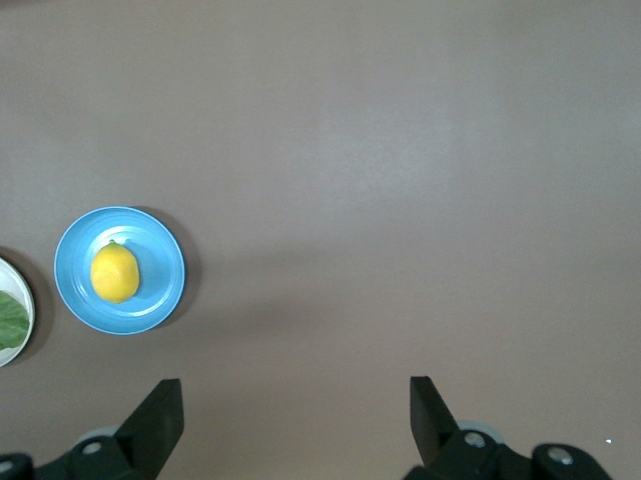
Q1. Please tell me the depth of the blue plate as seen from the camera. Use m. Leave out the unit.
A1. 0.601

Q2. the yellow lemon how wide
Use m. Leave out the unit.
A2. 0.076

